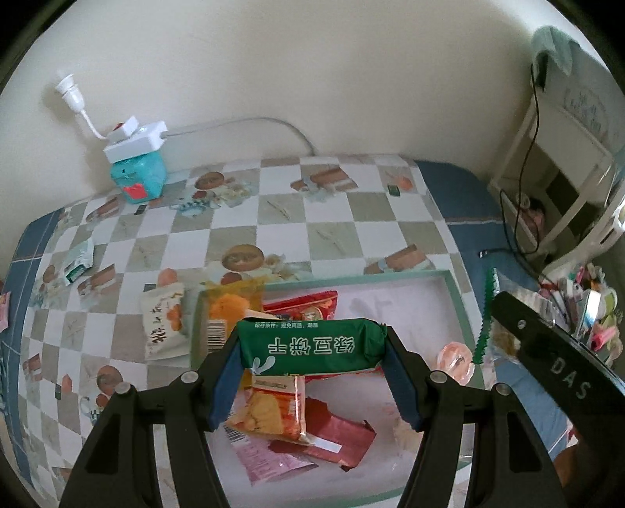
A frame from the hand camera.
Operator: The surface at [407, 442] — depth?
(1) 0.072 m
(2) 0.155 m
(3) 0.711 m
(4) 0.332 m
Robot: (2) 0.155 m
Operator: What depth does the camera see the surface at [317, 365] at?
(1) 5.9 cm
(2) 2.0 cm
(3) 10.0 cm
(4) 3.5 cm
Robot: (3) 10.0 cm
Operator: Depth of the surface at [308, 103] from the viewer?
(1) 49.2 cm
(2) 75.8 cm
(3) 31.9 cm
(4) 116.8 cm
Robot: (3) 31.9 cm
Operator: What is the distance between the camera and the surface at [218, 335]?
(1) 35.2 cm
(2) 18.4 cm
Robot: (2) 18.4 cm
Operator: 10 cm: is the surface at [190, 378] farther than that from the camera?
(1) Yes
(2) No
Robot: (2) No
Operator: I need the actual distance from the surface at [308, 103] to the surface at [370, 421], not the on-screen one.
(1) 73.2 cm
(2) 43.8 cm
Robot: (2) 43.8 cm
